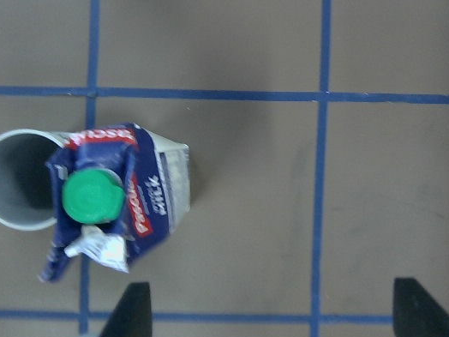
How far into the scene is the milk, counting from the camera?
A: 114 mm
B: 223 mm
B
Quick one: lateral offset from the jaws to the milk?
A: 81 mm to the left
B: 81 mm to the right
A
To have my jaws aim straight at the milk, which way in my camera view: up or down?
A: down
B: up
B
